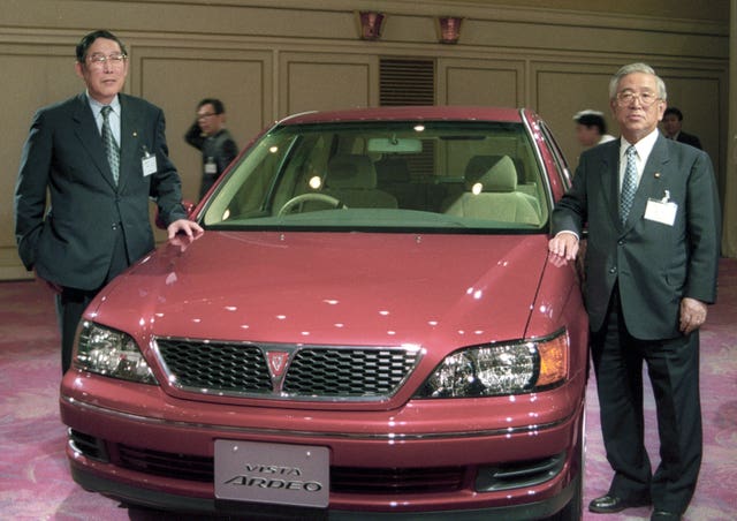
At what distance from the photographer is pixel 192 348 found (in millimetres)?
2266

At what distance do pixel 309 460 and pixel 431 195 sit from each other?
133 cm

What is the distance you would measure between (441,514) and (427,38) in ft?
28.1

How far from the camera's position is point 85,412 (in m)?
2.33

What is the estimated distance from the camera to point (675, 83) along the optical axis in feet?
38.2

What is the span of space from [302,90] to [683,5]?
5.11 meters

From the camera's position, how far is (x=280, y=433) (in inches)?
83.7

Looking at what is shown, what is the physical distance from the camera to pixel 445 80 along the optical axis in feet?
33.9

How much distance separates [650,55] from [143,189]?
956cm

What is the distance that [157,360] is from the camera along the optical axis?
7.47 ft

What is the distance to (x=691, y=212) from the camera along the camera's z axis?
2.64 meters

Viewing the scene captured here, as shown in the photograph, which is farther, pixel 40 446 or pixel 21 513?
pixel 40 446

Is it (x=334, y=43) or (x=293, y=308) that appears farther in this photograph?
(x=334, y=43)

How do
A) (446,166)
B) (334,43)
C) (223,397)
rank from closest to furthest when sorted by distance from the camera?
(223,397), (446,166), (334,43)

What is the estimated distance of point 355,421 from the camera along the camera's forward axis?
6.91 ft

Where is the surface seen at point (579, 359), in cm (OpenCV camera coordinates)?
(53, 25, 237)

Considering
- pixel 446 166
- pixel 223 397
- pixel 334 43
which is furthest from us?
pixel 334 43

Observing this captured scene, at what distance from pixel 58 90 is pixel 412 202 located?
6568mm

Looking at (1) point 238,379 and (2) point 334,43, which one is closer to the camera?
(1) point 238,379

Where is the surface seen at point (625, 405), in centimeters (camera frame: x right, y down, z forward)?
(78, 44, 287)

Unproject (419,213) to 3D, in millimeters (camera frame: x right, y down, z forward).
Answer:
(170, -155, 3139)

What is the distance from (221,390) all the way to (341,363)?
0.98 ft

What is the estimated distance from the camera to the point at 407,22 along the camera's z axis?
33.0 ft
